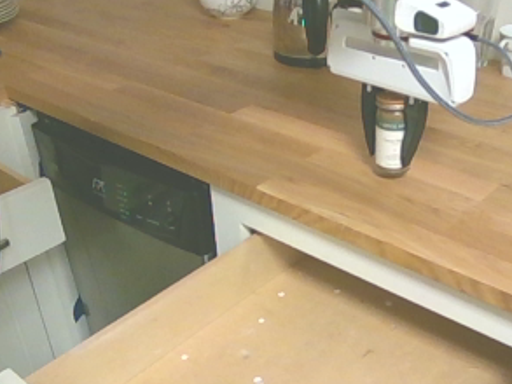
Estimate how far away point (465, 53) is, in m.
0.74
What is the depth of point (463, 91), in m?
0.76
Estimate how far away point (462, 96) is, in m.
0.76
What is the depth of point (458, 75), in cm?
74.4
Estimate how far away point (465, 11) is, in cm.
74.7
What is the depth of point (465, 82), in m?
0.76
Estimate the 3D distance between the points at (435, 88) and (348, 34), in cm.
14.0
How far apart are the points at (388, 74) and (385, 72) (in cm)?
0.5
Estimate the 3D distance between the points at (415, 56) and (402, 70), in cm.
2.4
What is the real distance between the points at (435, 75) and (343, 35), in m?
0.14
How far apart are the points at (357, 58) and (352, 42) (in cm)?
2.0
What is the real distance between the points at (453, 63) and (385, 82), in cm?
10.5
